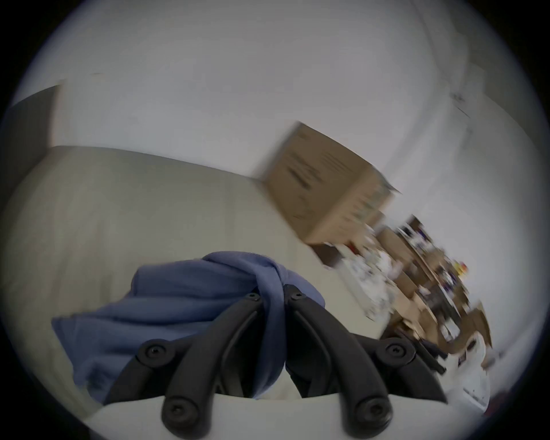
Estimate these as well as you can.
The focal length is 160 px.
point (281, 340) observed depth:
3.3 inches
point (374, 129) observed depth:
48.0 inches
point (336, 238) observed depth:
38.0 inches
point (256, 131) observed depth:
35.1 inches
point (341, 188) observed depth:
26.2 inches
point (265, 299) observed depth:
3.7 inches
